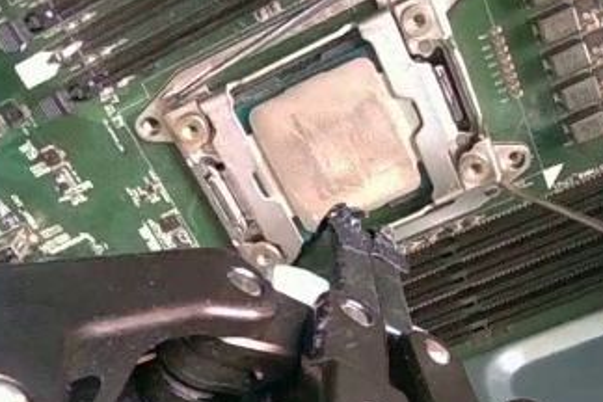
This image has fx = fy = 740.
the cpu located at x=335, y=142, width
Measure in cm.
Approx. 4.2 centimeters
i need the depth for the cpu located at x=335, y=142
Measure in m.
Approx. 0.212 meters
